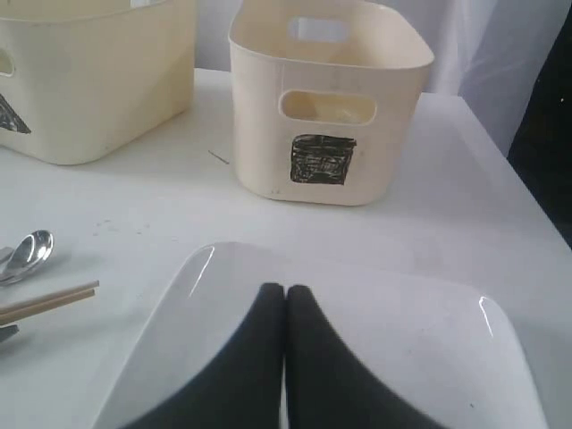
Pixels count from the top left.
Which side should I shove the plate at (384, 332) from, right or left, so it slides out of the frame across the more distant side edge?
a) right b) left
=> a
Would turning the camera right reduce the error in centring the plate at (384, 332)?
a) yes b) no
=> a
